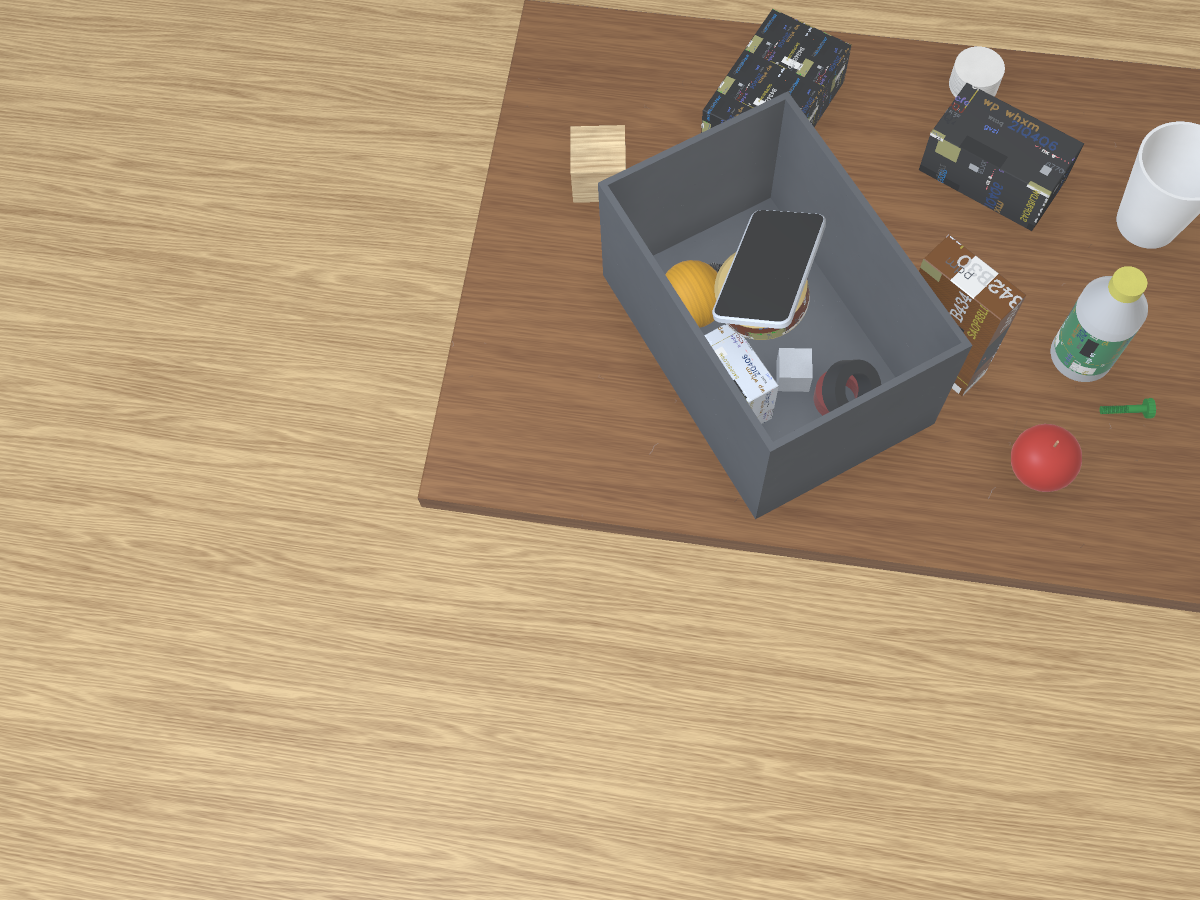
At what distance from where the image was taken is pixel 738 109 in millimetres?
1405

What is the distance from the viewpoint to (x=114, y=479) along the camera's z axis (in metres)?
2.36

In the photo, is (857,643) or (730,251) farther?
(857,643)

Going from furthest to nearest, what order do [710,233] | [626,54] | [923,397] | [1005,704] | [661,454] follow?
[1005,704] > [626,54] > [710,233] > [661,454] > [923,397]

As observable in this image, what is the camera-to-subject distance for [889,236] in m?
1.22

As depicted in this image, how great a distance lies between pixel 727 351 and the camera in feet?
4.21

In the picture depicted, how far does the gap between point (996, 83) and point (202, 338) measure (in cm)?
152.0

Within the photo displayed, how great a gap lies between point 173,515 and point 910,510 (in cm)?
144.4

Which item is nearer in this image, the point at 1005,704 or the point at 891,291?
the point at 891,291

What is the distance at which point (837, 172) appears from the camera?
4.102 ft

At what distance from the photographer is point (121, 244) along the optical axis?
2.54 metres

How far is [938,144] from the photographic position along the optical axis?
1390 mm

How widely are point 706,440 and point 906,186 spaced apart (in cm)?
35.5

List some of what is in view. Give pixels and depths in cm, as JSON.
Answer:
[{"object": "bottle", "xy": [1101, 325], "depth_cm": 125.4}, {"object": "bolt", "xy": [1143, 408], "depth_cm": 132.2}]

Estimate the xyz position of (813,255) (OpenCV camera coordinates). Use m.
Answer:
(0.191, -0.174, 1.244)

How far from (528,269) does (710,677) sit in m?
0.99

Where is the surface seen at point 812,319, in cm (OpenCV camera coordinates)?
(21.1, -13.0, 138.0)

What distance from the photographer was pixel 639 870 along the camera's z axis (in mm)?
2097
